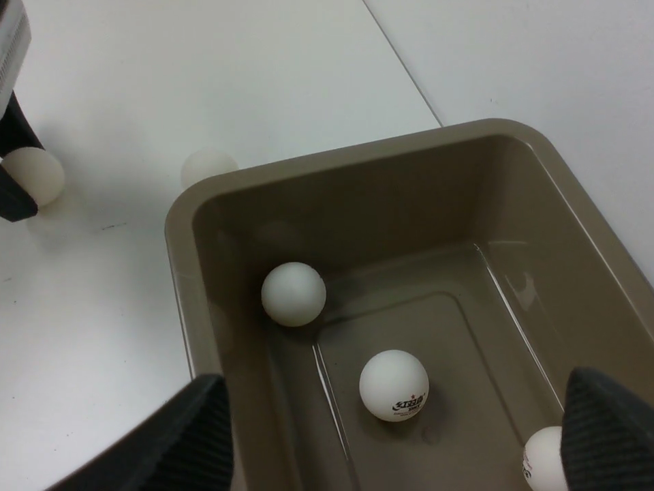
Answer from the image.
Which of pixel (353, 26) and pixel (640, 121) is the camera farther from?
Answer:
pixel (353, 26)
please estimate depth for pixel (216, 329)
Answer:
302 mm
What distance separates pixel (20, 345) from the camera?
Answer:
395 mm
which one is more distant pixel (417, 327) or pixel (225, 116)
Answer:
pixel (225, 116)
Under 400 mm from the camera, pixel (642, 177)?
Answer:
yep
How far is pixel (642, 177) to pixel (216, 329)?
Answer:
228 mm
